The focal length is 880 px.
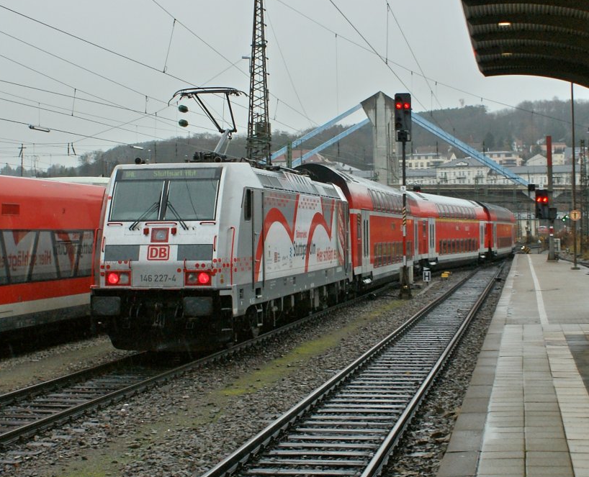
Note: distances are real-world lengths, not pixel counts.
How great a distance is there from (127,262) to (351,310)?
10.7 metres

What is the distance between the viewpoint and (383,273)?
2903 cm

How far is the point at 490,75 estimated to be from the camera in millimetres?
17782

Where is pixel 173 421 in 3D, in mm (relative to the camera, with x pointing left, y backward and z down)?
(1344, -9703, 2034)

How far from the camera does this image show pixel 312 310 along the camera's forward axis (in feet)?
69.1

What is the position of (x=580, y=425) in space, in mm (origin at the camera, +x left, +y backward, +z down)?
(-2751, -8441, 1800)

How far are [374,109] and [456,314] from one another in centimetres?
3724

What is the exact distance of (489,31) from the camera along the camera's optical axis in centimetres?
1431

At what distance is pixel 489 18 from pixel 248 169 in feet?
14.7

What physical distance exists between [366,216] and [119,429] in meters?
17.6

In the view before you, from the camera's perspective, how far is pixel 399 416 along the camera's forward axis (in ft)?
32.7

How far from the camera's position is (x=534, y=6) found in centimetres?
1307

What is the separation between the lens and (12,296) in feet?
48.7

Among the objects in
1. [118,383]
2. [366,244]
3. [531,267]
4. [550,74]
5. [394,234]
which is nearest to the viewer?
[118,383]

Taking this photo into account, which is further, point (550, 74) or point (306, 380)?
point (550, 74)

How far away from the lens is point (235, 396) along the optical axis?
11167 millimetres

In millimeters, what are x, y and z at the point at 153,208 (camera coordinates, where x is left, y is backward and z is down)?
(2222, -13880, -477)

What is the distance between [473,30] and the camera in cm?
1421

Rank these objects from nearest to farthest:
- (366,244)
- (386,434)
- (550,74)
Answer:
(386,434), (550,74), (366,244)

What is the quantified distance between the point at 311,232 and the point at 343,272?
397 centimetres

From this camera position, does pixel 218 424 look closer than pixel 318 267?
Yes

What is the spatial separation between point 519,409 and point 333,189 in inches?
523

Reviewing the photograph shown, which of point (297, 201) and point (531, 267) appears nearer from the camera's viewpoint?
point (297, 201)
